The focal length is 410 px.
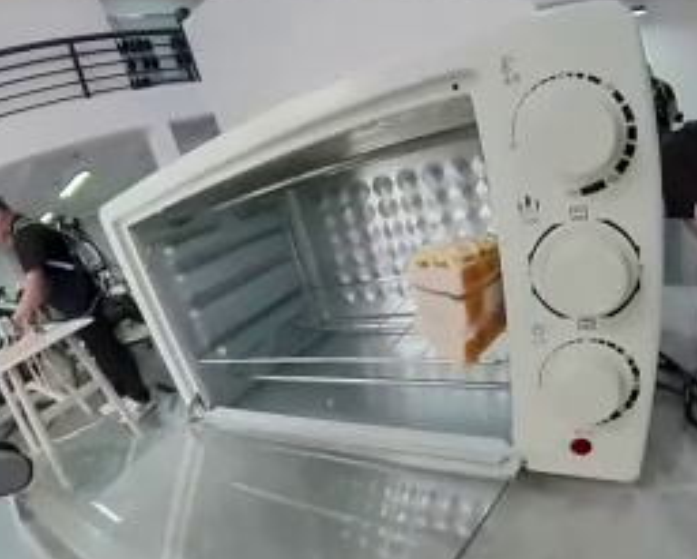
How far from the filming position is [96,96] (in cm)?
417.7

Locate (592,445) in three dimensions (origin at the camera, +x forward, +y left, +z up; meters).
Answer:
(0.213, -0.146, -0.089)

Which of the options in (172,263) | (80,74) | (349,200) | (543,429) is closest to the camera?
(543,429)

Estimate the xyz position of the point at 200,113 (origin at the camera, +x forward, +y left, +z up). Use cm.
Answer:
(521.2, 184.2, 222.4)

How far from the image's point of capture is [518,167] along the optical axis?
19.1 centimetres

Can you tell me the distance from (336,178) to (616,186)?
1.268ft

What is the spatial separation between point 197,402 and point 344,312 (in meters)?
0.25

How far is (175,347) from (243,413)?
9.7cm

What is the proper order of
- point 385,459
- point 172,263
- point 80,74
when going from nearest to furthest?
point 385,459, point 172,263, point 80,74

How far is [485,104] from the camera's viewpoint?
0.626ft

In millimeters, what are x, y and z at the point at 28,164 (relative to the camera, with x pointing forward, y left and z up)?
(3778, 3333, 1438)

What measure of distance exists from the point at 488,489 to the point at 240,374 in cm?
30.0

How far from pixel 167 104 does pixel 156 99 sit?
0.15 meters

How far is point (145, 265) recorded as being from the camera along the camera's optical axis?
1.216ft

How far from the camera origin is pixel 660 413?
0.938ft

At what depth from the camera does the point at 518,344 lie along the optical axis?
0.22 m

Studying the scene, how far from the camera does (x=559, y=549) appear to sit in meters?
0.19

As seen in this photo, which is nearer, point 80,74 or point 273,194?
point 273,194

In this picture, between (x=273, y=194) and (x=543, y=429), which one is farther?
(x=273, y=194)

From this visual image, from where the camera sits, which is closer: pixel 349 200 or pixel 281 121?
pixel 281 121

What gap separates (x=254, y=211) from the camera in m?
0.51

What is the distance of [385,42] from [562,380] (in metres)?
4.28

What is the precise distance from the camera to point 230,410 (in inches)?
15.91
